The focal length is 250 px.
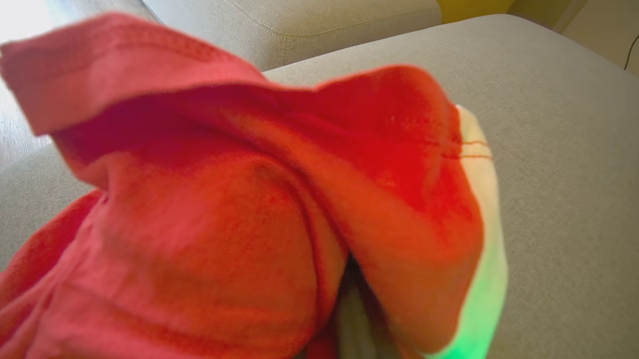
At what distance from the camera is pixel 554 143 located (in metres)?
0.285

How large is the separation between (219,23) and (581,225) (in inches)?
26.56

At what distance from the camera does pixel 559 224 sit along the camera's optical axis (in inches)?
8.49

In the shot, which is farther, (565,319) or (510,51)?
(510,51)

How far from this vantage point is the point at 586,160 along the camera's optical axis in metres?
0.273

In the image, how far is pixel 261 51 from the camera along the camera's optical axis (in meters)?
0.452

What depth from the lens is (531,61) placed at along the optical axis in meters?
0.421

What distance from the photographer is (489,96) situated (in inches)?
13.13

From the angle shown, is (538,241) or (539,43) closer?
(538,241)

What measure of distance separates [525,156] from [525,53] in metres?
0.311

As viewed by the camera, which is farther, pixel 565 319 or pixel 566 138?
pixel 566 138

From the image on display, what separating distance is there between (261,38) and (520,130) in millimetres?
429

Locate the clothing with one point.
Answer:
(239,214)

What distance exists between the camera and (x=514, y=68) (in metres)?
0.397

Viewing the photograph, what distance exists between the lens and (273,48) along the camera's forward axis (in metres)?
0.434

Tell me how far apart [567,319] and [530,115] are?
0.842 ft

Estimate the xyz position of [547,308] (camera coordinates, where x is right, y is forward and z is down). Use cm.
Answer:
(16.5, 17.0, 9.4)

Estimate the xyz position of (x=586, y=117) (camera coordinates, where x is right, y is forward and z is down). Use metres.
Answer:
(0.378, 0.330, -0.086)
